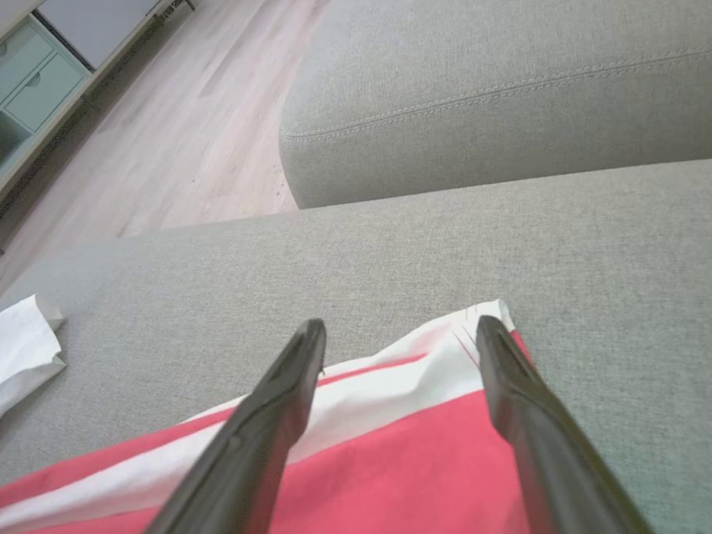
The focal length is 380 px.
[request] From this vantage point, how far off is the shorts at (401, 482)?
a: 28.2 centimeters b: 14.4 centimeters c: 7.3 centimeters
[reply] b
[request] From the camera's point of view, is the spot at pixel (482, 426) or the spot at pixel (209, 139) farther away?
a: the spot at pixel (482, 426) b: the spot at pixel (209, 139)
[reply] b
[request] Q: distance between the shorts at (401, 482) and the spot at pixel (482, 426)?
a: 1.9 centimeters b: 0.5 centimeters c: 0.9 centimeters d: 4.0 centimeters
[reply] d
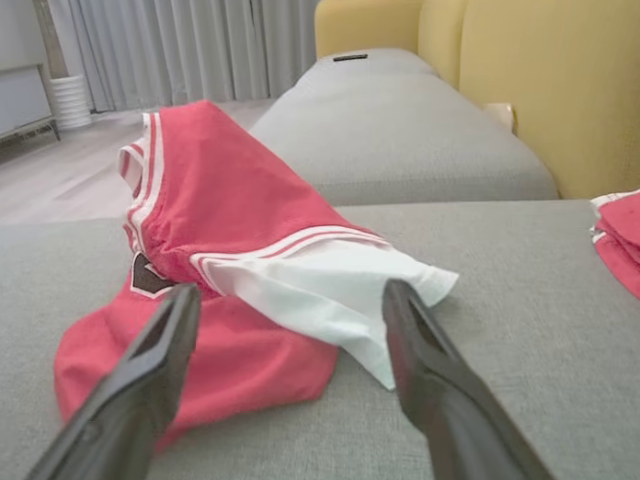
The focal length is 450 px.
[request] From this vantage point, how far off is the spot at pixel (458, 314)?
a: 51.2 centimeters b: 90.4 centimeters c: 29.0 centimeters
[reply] c
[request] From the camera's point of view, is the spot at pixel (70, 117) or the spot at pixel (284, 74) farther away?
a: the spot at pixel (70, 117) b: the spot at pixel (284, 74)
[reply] b
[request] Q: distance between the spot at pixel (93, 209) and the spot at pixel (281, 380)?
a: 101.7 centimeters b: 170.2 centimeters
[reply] b
